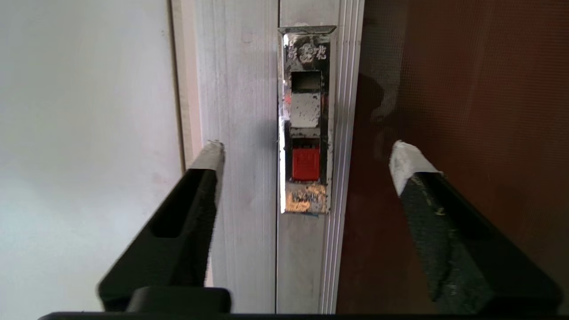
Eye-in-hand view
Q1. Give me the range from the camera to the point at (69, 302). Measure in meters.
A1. 0.449m

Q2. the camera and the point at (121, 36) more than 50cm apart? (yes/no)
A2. no

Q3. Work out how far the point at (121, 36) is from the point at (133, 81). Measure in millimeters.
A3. 48mm

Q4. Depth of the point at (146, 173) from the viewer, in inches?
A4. 14.3in

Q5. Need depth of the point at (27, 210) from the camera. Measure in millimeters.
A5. 400mm

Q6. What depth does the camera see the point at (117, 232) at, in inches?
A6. 15.7in

